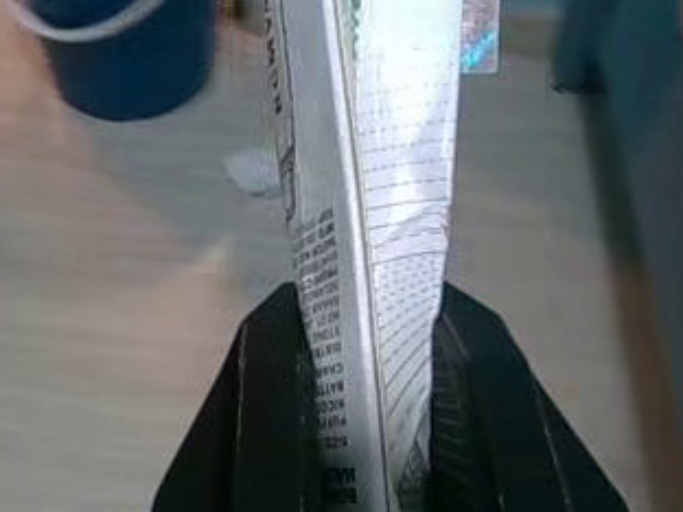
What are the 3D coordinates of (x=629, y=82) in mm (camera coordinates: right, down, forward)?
(289, -177, 914)

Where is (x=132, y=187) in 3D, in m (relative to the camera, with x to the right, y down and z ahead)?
(-0.232, -0.078, 0.972)

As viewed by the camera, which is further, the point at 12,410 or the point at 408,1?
the point at 12,410

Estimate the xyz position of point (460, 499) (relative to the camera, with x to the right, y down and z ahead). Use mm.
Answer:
(10, 20, 75)

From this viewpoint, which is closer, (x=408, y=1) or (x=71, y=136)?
(x=408, y=1)

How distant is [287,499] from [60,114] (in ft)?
3.401

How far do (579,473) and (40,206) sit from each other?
0.942m

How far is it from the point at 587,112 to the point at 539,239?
0.719 ft

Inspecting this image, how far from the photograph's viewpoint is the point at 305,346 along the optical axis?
0.275 ft

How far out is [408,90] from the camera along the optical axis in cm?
8.8

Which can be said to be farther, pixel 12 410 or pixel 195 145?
pixel 195 145

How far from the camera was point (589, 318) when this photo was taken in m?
0.917

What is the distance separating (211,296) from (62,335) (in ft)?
0.495

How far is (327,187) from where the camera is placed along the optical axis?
0.272ft

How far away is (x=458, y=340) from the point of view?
0.083m

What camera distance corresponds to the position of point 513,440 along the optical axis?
0.244ft

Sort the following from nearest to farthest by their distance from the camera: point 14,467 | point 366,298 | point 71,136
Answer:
1. point 366,298
2. point 14,467
3. point 71,136

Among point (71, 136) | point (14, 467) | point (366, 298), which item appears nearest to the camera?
point (366, 298)

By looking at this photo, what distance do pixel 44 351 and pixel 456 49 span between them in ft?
2.696

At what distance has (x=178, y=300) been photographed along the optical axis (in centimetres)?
88.8

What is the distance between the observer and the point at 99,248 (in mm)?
918

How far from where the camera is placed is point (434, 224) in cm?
8.5
